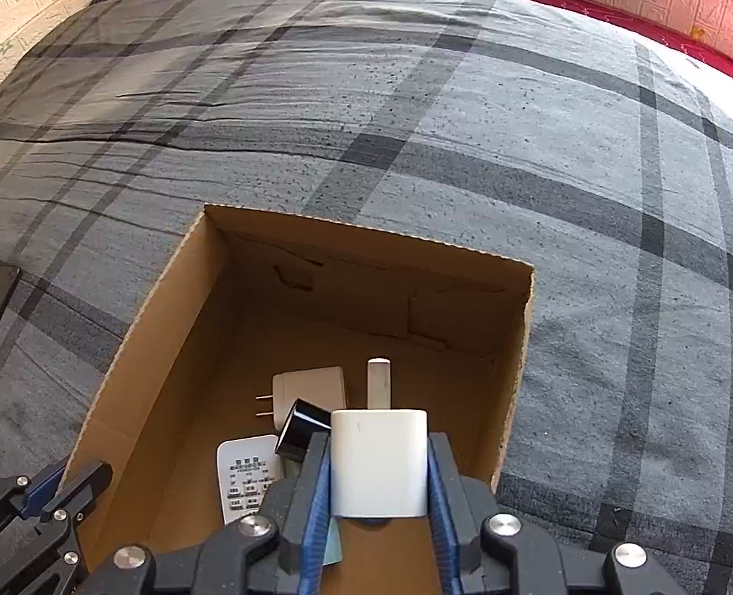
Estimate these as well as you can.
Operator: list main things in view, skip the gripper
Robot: cardboard box, white chargers, shiny black object, striped fabric
Operator: I'd like the distance from the camera to pixel (662, 452). In meters, please.
Robot: around 0.250 m
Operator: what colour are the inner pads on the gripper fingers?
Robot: blue
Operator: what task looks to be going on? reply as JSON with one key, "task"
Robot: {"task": "moving a white charger into or out of a cardboard box"}
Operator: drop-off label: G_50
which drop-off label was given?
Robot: G_50
Operator: Let me check the distance from the white charger at (381, 465) to the box at (367, 236). In meters, please.
Robot: around 0.162 m
